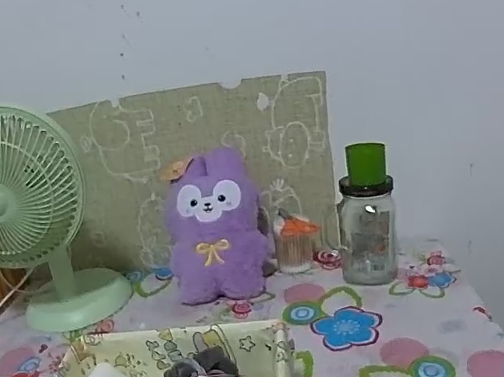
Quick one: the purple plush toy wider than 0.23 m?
No

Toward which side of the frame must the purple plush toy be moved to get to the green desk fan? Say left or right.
left

